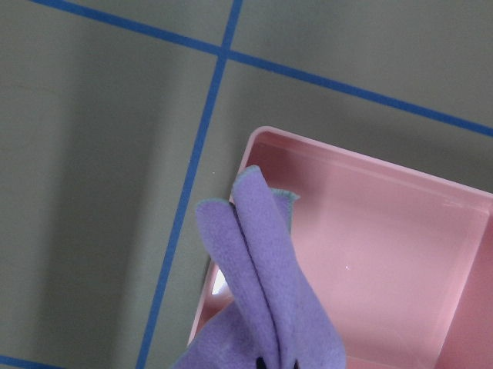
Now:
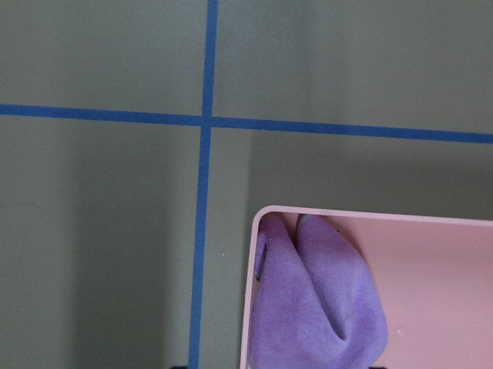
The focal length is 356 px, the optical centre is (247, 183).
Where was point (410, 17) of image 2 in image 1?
[423, 1]
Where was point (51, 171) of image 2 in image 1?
[75, 65]
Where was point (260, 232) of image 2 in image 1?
[251, 158]
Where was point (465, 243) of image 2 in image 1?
[420, 209]
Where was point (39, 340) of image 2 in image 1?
[37, 213]
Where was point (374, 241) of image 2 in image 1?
[345, 191]
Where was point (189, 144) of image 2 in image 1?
[204, 70]
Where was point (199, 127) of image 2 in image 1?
[215, 57]
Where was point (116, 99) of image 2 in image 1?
[147, 13]
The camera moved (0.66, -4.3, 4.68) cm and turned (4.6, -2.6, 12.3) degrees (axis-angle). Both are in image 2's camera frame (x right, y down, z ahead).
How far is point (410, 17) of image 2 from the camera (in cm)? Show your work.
In image 1: (423, 1)
Lens distortion: small
Corrected for the turn = (423, 1) rotated by (-4.6, 2.6, -12.3) degrees = (396, -2)
Parallax in y = -2 - 17 = -19 px
Pixels from centre = -2 - 183 = -185 px
Depth = (focal length · move down - pixels from centre · move ahead) / parallax = (356 · (-4.3) - (-185) · 4.68) / (-19) = (-1530.8 - (-865.8)) / (-19) = -665 / (-19) = 35.0 cm
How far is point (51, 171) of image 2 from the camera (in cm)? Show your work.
In image 1: (75, 65)
Lens distortion: small
Corrected for the turn = (75, 65) rotated by (-4.6, 2.6, -12.3) degrees = (80, 134)
Parallax in y = 134 - 171 = -37 px
Pixels from centre = 134 - 183 = -49 px
Depth = (focal length · move down - pixels from centre · move ahead) / parallax = (356 · (-4.3) - (-49) · 4.68) / (-37) = (-1530.8 - (-229.32)) / (-37) = -1301.48 / (-37) = 35.2 cm
